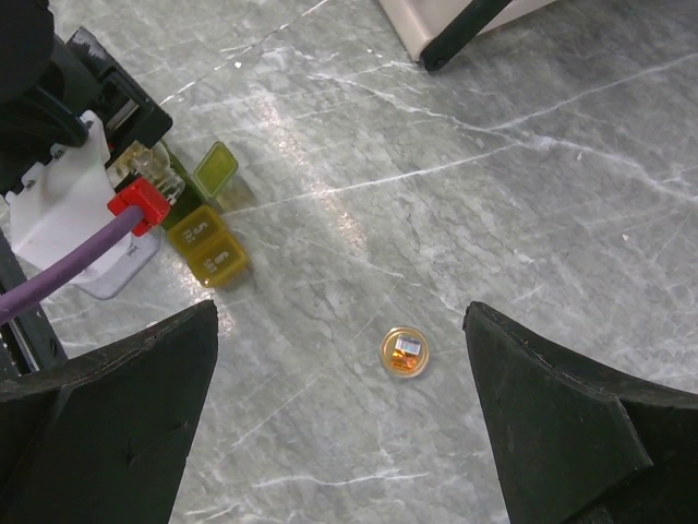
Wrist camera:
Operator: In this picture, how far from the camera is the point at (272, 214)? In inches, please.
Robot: 14.3 in
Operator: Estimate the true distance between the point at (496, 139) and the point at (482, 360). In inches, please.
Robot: 11.2 in
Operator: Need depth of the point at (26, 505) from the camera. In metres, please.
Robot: 0.068 m
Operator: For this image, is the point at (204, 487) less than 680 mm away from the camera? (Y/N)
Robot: Y
